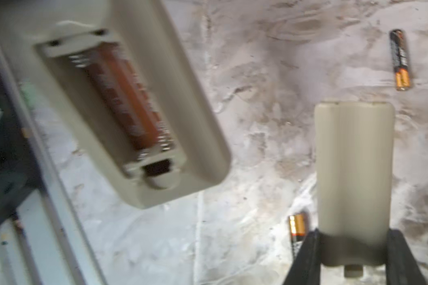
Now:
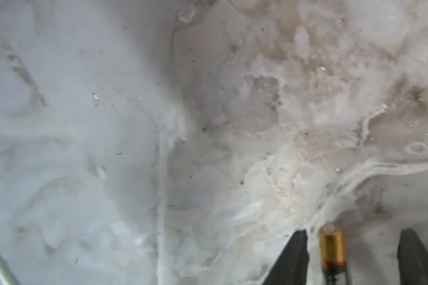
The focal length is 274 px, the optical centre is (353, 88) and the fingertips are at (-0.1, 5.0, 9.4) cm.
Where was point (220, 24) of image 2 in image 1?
[234, 109]
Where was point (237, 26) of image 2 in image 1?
[243, 109]
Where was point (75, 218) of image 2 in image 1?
[149, 240]
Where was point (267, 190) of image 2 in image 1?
[259, 200]
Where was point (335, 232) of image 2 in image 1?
[295, 216]
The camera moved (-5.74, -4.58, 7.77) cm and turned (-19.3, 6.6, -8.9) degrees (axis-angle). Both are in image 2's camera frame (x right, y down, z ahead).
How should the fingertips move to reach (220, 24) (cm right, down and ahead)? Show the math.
In image 1: (234, 109)
Lens distortion: small, but non-square pixels can throw off triangulation
Estimated depth ~ 12.1 cm
Right of the camera = (x - centre x) * depth / focal length = (220 - 353) * 12.1 / 274 = -5.9 cm
Down from the camera = (y - centre y) * depth / focal length = (24 - 88) * 12.1 / 274 = -2.8 cm
From the fingertips = (right, down, depth) - fingertips = (-5.9, -2.8, 12.1) - (-0.1, 5.0, 9.4) = (-5.8, -7.8, 2.7) cm
Is that point where the fingertips would close? no
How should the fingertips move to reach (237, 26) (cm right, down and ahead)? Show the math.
In image 1: (243, 109)
Lens distortion: small, but non-square pixels can throw off triangulation
Estimated depth ~ 12.0 cm
Right of the camera = (x - centre x) * depth / focal length = (237 - 353) * 12.0 / 274 = -5.1 cm
Down from the camera = (y - centre y) * depth / focal length = (26 - 88) * 12.0 / 274 = -2.7 cm
From the fingertips = (right, down, depth) - fingertips = (-5.1, -2.7, 12.0) - (-0.1, 5.0, 9.4) = (-5.0, -7.7, 2.6) cm
Is that point where the fingertips would close? no
